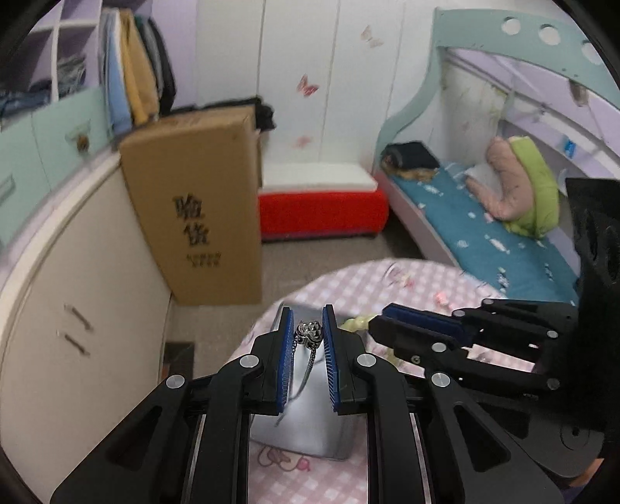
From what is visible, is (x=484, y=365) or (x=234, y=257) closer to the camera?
(x=484, y=365)

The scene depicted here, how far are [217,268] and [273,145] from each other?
2.736ft

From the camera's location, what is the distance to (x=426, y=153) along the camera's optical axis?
49.38 inches

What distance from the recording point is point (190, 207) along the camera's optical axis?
28.94 inches

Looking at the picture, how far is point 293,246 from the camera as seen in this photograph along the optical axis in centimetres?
142.8

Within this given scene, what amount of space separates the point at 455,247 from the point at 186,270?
1.158 meters

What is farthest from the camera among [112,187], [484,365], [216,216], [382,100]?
[382,100]

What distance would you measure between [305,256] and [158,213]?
0.849 metres

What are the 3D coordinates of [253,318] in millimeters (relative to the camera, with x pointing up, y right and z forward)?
(-287, -249, 1092)

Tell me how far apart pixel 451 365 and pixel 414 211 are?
1.192 m

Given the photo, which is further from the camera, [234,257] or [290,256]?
[290,256]

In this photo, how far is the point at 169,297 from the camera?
102.0 centimetres

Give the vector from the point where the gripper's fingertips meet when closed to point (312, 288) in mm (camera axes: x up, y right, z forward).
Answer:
(-9, 10, 212)

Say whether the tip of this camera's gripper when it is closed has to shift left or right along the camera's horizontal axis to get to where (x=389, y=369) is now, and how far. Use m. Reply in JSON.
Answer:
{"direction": "right", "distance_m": 0.028}

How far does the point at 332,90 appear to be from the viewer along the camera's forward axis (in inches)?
44.40

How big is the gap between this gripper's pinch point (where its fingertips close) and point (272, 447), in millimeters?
173

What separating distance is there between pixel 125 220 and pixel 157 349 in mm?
536

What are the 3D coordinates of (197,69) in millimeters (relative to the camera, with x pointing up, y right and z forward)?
(1003, -578, 880)

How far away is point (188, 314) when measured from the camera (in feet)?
3.478

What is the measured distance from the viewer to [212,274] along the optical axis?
3.182 ft

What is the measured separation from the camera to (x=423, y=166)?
1.265 m

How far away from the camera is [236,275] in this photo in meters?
1.002

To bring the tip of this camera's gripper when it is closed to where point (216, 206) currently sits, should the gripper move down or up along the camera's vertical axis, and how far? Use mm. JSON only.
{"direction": "up", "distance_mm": 210}

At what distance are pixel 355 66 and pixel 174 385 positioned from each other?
152.6 cm

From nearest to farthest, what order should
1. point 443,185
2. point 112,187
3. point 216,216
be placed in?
point 112,187 < point 216,216 < point 443,185

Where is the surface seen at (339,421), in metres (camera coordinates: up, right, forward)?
(-0.175, 0.036, 0.212)

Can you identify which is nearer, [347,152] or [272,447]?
[272,447]
